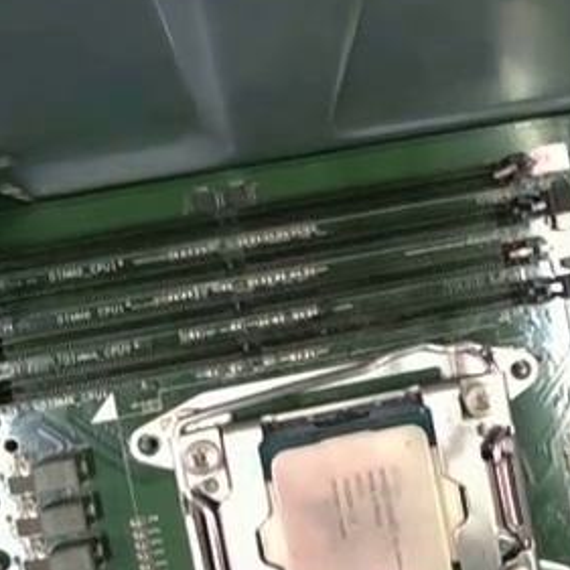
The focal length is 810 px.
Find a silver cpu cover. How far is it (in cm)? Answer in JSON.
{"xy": [325, 487], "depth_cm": 19.2}
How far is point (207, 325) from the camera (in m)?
0.20
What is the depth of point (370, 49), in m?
0.14
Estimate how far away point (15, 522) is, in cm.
19.2
